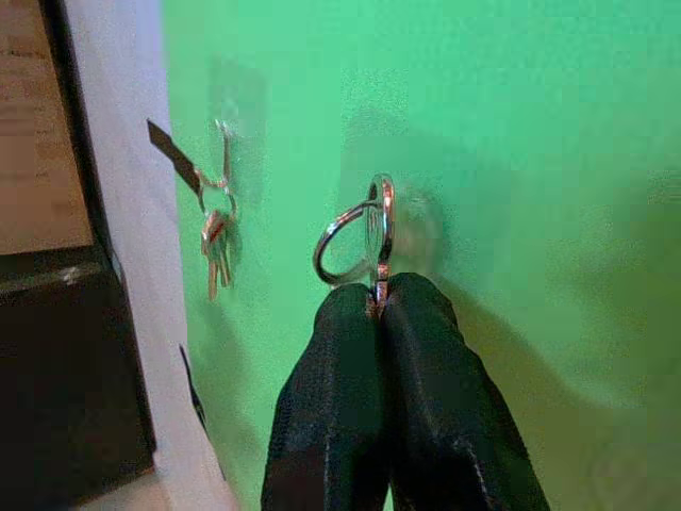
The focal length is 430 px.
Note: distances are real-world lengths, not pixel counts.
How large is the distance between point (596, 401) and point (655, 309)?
2.2 centimetres

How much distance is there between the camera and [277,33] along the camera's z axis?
0.446ft

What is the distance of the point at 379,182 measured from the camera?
97mm

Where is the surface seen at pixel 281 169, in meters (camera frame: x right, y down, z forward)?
(-0.021, -0.029, 0.152)

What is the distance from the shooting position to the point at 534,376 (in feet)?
0.284

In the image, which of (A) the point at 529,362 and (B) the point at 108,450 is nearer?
(A) the point at 529,362

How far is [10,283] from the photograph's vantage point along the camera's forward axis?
0.571 metres

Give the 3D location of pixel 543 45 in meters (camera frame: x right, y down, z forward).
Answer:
(0.034, -0.034, 0.072)

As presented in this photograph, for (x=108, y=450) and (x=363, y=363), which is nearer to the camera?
(x=363, y=363)

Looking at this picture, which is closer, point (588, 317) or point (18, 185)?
point (588, 317)

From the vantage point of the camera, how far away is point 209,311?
271mm

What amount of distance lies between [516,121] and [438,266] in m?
0.037

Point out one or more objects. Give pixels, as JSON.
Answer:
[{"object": "clear wall hook", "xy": [414, 226]}, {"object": "silver key ring", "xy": [361, 228]}]

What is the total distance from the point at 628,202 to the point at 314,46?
9.1 cm

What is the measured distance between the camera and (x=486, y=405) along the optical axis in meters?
0.064

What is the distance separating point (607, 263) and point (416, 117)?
0.163ft

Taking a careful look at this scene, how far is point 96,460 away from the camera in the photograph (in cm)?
82.7

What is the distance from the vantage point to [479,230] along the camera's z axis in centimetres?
8.9
